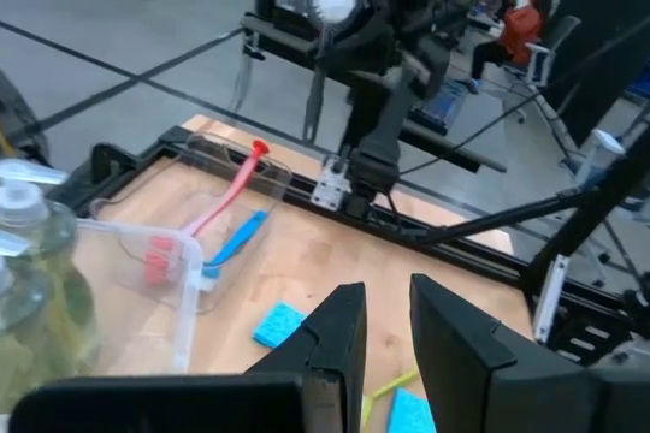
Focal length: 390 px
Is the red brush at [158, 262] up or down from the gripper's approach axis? In the gripper's own frame, pointing straight at the red brush at [158, 262] requires the gripper to move down.
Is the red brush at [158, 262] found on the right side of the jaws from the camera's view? no
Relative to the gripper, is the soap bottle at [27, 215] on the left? yes
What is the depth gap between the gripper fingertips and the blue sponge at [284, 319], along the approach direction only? Approx. 33.7 centimetres.
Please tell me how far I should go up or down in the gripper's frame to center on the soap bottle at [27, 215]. In the end effector's frame, the vertical correction needed to align with the soap bottle at [27, 215] is 3.2 centimetres down.
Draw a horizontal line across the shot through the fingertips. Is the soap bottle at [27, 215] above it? Yes.
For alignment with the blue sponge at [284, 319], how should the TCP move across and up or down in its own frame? The gripper should go 9.3 centimetres to the left and 24.0 centimetres down.
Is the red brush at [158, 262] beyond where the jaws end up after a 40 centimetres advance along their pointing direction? no
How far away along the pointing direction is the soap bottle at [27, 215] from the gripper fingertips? Roughly 15.3 centimetres.
